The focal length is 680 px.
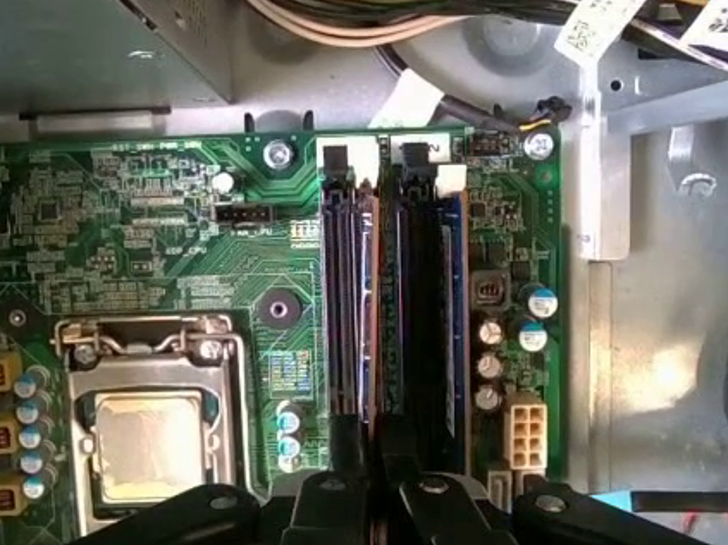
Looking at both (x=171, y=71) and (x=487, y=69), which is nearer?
(x=171, y=71)

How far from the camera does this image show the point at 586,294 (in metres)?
0.21

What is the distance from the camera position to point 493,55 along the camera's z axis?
0.20 meters

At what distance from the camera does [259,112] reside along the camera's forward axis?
0.639 feet

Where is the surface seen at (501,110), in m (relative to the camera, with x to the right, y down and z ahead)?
(0.040, -0.047, 0.199)

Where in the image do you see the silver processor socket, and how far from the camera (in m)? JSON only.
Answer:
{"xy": [145, 435], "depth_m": 0.191}

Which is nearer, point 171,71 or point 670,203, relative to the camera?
point 171,71

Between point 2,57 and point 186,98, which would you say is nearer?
point 2,57

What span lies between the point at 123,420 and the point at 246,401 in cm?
3.5

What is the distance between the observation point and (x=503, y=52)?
0.20m

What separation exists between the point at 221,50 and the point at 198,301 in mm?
69

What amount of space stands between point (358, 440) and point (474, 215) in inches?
2.92

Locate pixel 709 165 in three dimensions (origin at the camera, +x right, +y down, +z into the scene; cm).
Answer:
(10.6, -3.3, 21.4)

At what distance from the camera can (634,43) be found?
19.3 cm

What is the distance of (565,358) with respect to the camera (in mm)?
211

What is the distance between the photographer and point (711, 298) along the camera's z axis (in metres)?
0.22

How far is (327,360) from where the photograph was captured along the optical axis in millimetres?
174

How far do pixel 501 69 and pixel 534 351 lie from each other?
8.2cm

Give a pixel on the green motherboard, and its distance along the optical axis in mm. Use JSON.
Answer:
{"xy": [145, 248], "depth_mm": 188}
